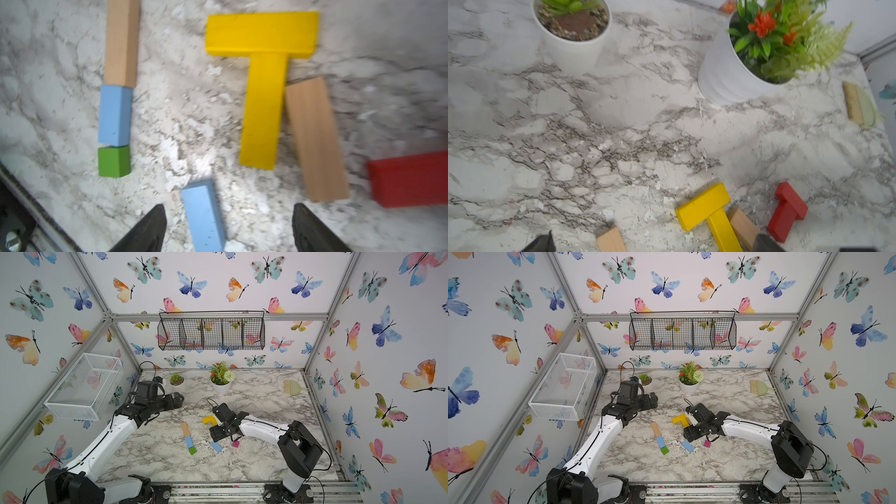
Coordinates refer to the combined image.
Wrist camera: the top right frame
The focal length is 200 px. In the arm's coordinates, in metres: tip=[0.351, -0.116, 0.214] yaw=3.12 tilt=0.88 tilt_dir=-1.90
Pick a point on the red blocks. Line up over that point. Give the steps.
Red blocks: pixel (787, 212)
Spot straight below the gripper: (597, 220)
Error right in the picture ≈ 0.328 m
Error up in the picture ≈ 0.008 m
Picture right, in the arm's axes = (cos(yaw), sin(yaw)) = (cos(3.12), sin(3.12)) = (-1.000, 0.022)
Picture up, in the arm's axes = (-sin(yaw), cos(yaw)) = (-0.022, -1.000)
Move = error right × picture right + error up × picture up = 0.328 × (-1.000, 0.022) + 0.008 × (-0.022, -1.000) = (-0.328, -0.001) m
Target = tip + move = (0.351, -0.116) + (-0.328, -0.001) = (0.023, -0.117) m
Length of the move = √((-0.328)² + (-0.001)²) = 0.328 m
Lined up before moving (within 0.02 m)? 0.328 ≥ 0.02, so no
